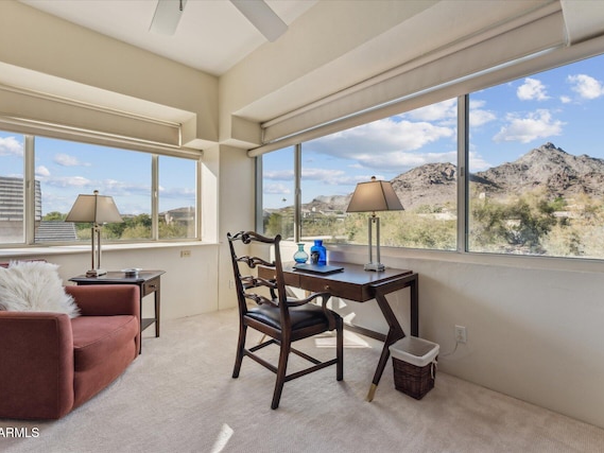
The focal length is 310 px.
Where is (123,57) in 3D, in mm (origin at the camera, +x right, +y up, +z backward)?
(-1751, 1659, -3024)

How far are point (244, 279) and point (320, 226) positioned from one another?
4.85ft

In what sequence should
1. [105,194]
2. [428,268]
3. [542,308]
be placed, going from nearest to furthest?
[542,308] < [428,268] < [105,194]

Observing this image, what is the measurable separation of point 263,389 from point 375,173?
2018 mm

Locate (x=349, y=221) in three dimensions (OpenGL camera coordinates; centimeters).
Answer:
(48, 5, -308)

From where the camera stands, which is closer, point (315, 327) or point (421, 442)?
point (421, 442)

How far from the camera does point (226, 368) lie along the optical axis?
2337 mm

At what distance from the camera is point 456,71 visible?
7.05 ft

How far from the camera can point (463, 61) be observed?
6.96 ft

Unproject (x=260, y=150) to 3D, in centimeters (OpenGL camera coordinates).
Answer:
(-53, 99, -397)

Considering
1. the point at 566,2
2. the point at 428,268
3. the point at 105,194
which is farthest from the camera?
the point at 105,194

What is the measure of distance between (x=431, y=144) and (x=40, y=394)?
3040mm

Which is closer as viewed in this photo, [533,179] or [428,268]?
[533,179]

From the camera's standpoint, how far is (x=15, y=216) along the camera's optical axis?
290 cm

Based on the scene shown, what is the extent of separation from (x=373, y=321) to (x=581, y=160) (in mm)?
1888

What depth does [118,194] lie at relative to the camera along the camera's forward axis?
11.5 ft

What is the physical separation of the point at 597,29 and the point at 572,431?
7.07 ft

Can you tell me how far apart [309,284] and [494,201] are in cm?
143

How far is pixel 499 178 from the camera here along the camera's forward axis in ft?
6.93

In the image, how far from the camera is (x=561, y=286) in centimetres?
177

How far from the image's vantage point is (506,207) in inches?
81.8

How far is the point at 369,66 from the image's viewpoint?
8.16ft

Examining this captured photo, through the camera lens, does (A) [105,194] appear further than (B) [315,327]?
Yes
